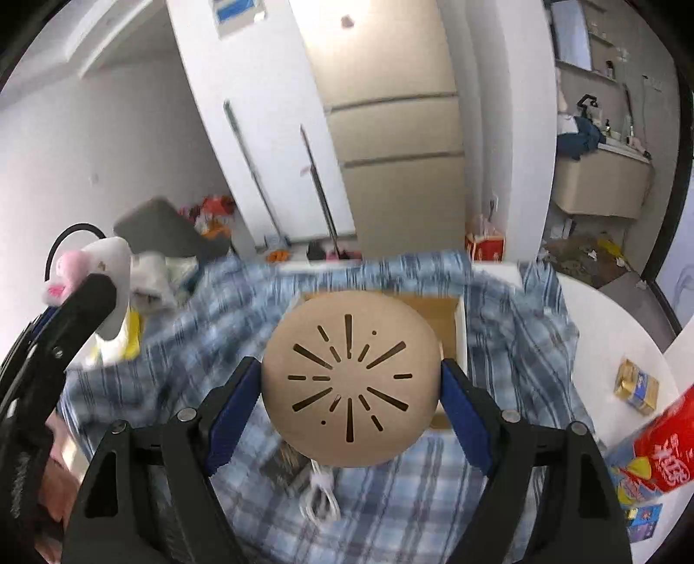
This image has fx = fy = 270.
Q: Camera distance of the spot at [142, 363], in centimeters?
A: About 34.6 centimeters.
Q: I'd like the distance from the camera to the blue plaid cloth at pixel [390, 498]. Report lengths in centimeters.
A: About 20.9 centimeters.
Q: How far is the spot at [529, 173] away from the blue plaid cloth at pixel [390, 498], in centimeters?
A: About 130.5 centimeters.
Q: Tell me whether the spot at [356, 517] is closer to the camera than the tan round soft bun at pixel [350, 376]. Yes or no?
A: No.
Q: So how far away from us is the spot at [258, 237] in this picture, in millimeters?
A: About 1974 millimeters.
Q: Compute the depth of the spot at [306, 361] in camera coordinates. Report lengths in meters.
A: About 0.107 meters.
